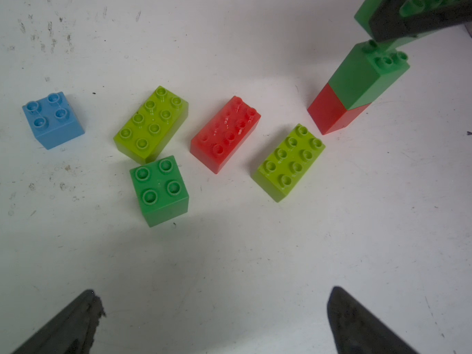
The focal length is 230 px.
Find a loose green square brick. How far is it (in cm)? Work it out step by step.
Position in the image: (160, 191)
Edge pixels: (138, 199), (184, 183)
Size in the image = sqrt((184 - 138)^2 + (199 - 183)^2) = 49 px
Real size: about 3.0 cm
Depth = focal length * real size / size in the image = 230 * 3.0 / 49 = 14.1 cm
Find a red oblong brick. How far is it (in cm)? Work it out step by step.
Position in the image: (225, 133)
Edge pixels: (200, 161), (247, 105)
Size in the image = sqrt((247 - 200)^2 + (161 - 105)^2) = 73 px
Real size: about 6.6 cm
Depth = focal length * real size / size in the image = 230 * 6.6 / 73 = 20.8 cm
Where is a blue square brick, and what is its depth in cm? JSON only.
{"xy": [52, 119], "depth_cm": 18.3}
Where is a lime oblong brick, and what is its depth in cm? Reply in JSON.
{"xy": [287, 162], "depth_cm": 19.6}
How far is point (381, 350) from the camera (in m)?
0.066
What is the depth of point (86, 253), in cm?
16.8
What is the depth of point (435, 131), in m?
0.260
